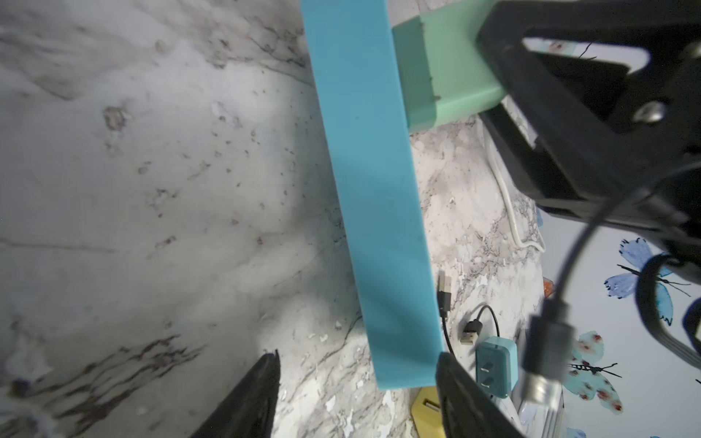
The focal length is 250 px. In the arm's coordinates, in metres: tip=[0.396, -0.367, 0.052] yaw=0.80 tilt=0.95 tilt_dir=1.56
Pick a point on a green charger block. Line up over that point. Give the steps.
Green charger block: at (443, 69)
Where the gripper would land: (309, 343)
Offset right in the picture ≈ 0.019 m
Offset up in the picture ≈ 0.108 m
Picture right, in the arm's axes = (cos(yaw), sin(yaw)) = (cos(0.80), sin(0.80)) = (0.697, 0.717)
Picture up, in the arm's axes = (-sin(yaw), cos(yaw)) = (-0.717, 0.697)
Move = offset right × picture right + offset up × picture up = 0.019 × (0.697, 0.717) + 0.108 × (-0.717, 0.697) = (-0.064, 0.089) m
New position = tip + move = (0.396, -0.367) + (-0.064, 0.089) = (0.332, -0.278) m
Distance to move = √((-0.064)² + 0.089²) = 0.110 m
Already lined up (within 0.02 m)? 0.110 ≥ 0.02, so no
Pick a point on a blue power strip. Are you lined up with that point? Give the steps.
Blue power strip: at (375, 189)
Where the gripper would land: (309, 343)
Offset right in the picture ≈ -0.001 m
Offset up in the picture ≈ 0.062 m
Picture right, in the arm's axes = (cos(yaw), sin(yaw)) = (cos(0.80), sin(0.80)) = (0.697, 0.717)
Picture up, in the arm's axes = (-sin(yaw), cos(yaw)) = (-0.717, 0.697)
Move = offset right × picture right + offset up × picture up = -0.001 × (0.697, 0.717) + 0.062 × (-0.717, 0.697) = (-0.045, 0.042) m
New position = tip + move = (0.396, -0.367) + (-0.045, 0.042) = (0.351, -0.325) m
Distance to move = √((-0.045)² + 0.042²) = 0.062 m
Lined up (within 0.02 m)? 0.062 ≥ 0.02, so no
